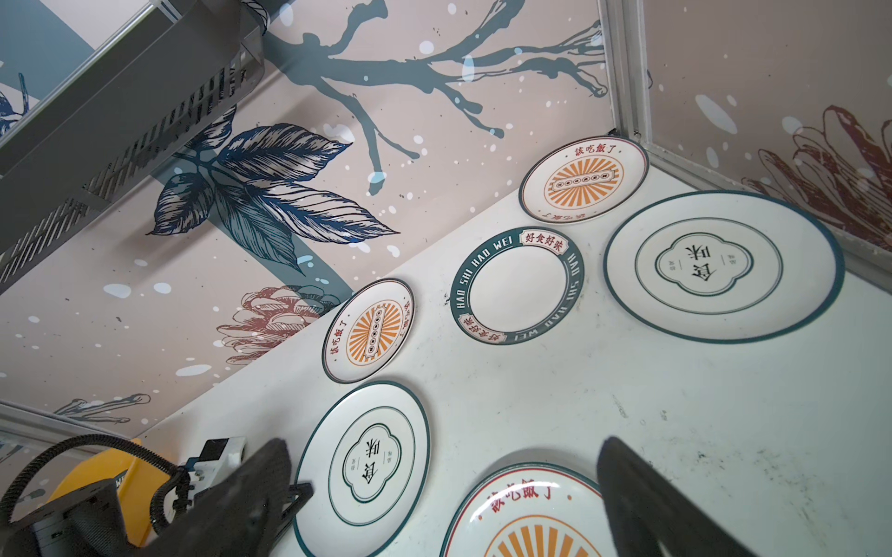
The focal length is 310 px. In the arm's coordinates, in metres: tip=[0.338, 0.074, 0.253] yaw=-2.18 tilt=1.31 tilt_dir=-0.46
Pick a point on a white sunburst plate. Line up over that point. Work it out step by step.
White sunburst plate: pixel (373, 321)
Spot straight below the gripper: (594, 550)
Gap right in the picture ≈ -0.253 m
Gap up in the picture ≈ 0.291 m
Picture right, in the arm's axes = (cos(yaw), sin(yaw)) = (cos(-2.18), sin(-2.18)) = (-0.572, -0.820)
Picture up, in the arm's axes = (-sin(yaw), cos(yaw)) = (0.820, -0.572)
Move = gap right · picture right + gap up · picture up = -0.253 · (-0.572, -0.820) + 0.291 · (0.820, -0.572) = (0.383, 0.041) m
Goal = tip + move = (0.338, 0.074) + (0.383, 0.041) = (0.721, 0.115) m
Distance to move = √(0.383² + 0.041²) = 0.385 m
Already lined up (within 0.02 m)? 0.385 ≥ 0.02, so no
